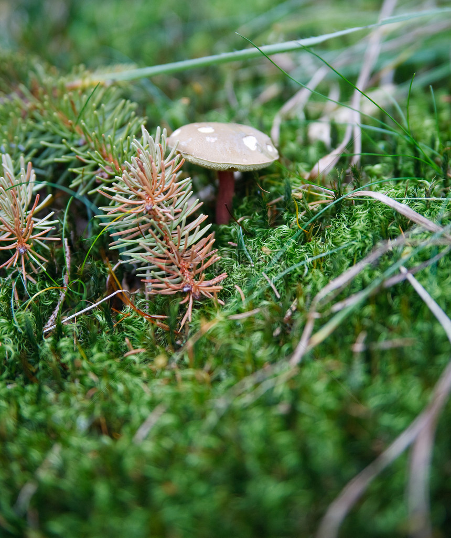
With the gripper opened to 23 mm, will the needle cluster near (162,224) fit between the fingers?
No.

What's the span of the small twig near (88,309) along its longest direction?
40 mm.

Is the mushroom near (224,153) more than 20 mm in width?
Yes.

